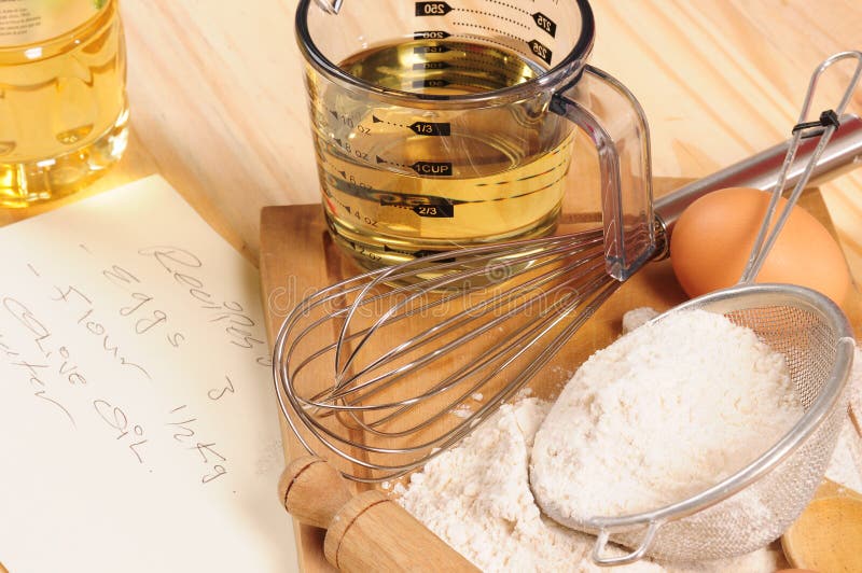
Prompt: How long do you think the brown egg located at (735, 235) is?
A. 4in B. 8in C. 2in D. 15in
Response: C

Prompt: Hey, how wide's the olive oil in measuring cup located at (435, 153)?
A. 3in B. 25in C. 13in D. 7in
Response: A

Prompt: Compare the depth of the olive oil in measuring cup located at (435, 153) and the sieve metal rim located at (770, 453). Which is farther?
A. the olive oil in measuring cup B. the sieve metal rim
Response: A

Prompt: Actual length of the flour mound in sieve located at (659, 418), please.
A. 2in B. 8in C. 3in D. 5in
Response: C

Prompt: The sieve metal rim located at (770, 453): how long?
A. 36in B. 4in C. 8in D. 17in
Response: B

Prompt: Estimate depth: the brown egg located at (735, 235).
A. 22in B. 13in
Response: A

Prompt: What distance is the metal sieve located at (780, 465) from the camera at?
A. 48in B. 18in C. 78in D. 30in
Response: B

